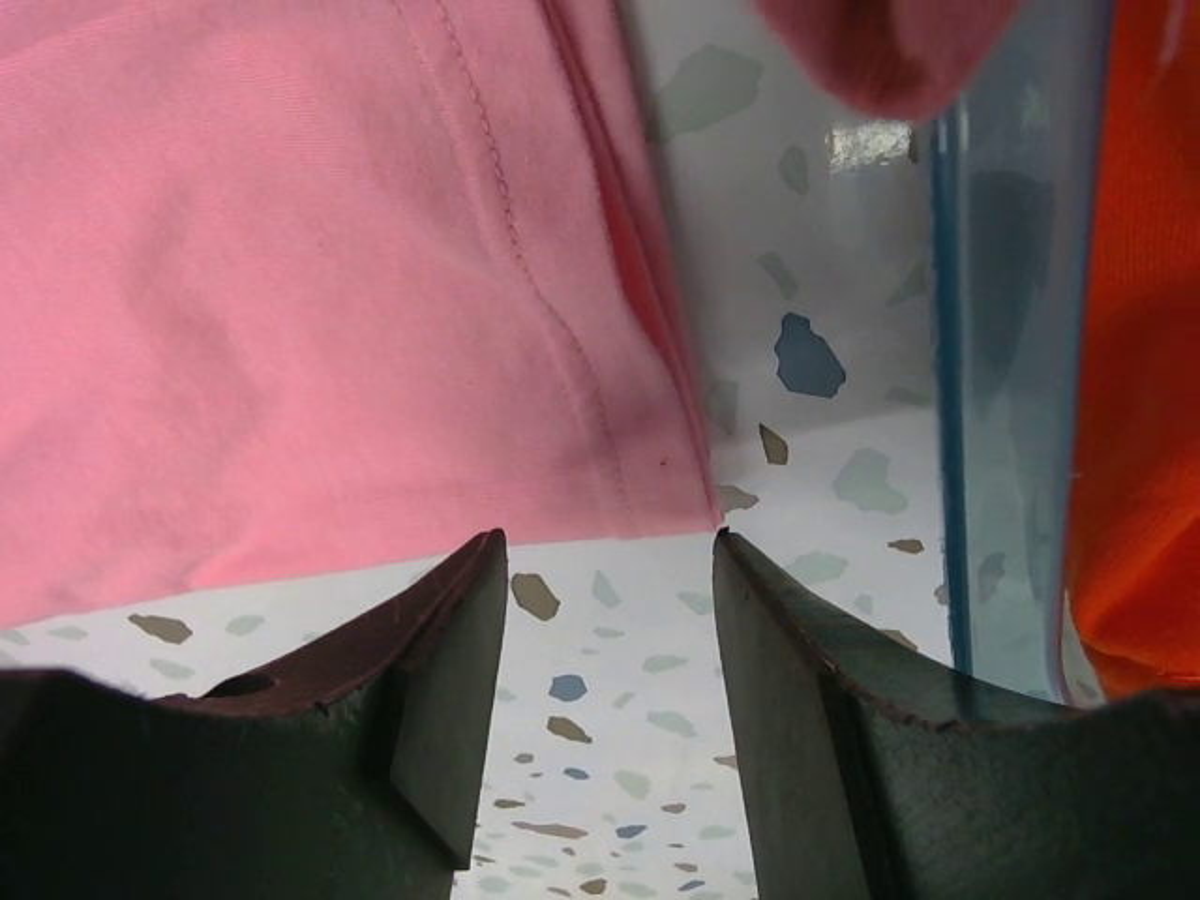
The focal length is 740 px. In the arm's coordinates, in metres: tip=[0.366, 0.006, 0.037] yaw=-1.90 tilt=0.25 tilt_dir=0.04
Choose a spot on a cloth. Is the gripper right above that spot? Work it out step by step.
Cloth: pixel (893, 57)
Where the gripper would land: (618, 477)
Error right in the image ≈ 0.042 m
Error up in the image ≈ 0.086 m
Image right, in the arm's axes = (cos(yaw), sin(yaw)) = (cos(-1.90), sin(-1.90)) = (-0.323, -0.946)
Image up, in the arm's axes = (-sin(yaw), cos(yaw)) = (0.946, -0.323)
Move = error right * image right + error up * image up = 0.042 * (-0.323, -0.946) + 0.086 * (0.946, -0.323) = (0.068, -0.068) m
Target = tip + move = (0.366, 0.006) + (0.068, -0.068) = (0.434, -0.062) m
Length of the move = sqrt(0.068^2 + (-0.068)^2) = 0.096 m
Lined up (within 0.02 m)? 0.096 >= 0.02, so no
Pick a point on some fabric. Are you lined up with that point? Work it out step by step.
Fabric: pixel (340, 314)
Where the gripper would land: (618, 477)
Error right in the image ≈ -0.058 m
Error up in the image ≈ 0.037 m
Image right, in the arm's axes = (cos(yaw), sin(yaw)) = (cos(-1.90), sin(-1.90)) = (-0.323, -0.946)
Image up, in the arm's axes = (-sin(yaw), cos(yaw)) = (0.946, -0.323)
Move = error right * image right + error up * image up = -0.058 * (-0.323, -0.946) + 0.037 * (0.946, -0.323) = (0.054, 0.043) m
Target = tip + move = (0.366, 0.006) + (0.054, 0.043) = (0.420, 0.049) m
Length of the move = sqrt(0.054^2 + 0.043^2) = 0.069 m
Lined up (within 0.02 m)? 0.069 >= 0.02, so no
